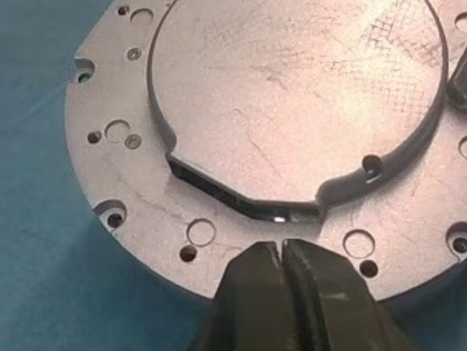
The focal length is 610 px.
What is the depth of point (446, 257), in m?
0.10
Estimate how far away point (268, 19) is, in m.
0.12
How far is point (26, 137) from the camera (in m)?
0.19
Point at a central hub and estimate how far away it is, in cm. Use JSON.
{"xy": [298, 66], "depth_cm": 11.5}
